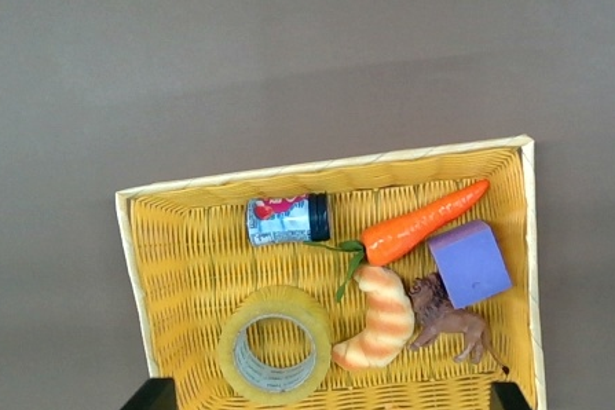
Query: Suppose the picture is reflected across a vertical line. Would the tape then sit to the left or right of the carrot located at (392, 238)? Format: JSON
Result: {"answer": "right"}
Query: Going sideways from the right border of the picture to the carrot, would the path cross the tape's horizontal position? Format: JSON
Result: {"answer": "no"}
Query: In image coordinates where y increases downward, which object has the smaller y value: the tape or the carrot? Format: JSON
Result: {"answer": "the carrot"}
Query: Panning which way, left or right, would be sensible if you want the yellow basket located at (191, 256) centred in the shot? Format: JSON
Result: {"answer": "left"}
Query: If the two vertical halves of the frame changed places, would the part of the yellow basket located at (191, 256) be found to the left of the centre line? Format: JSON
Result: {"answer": "no"}
